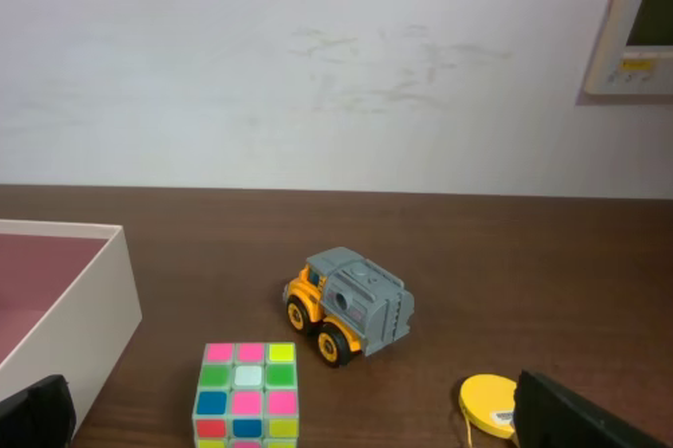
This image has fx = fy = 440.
| finger-to-yellow-grey toy truck gap | 21.5cm |
| TCP move to the multicoloured cube (L/R, U/D, F/B) | left by 2.0cm, down by 10.6cm, forward by 10.1cm |
